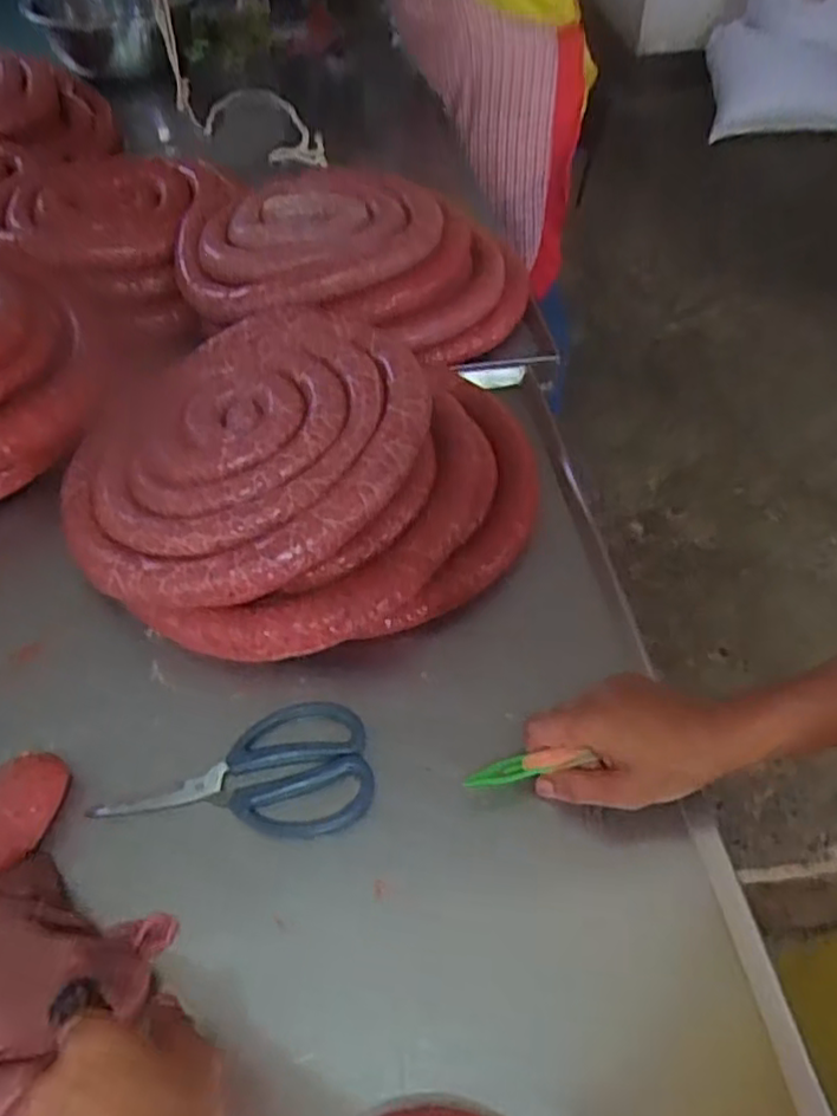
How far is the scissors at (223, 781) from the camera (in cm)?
55.1
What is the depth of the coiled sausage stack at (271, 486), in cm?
68.1
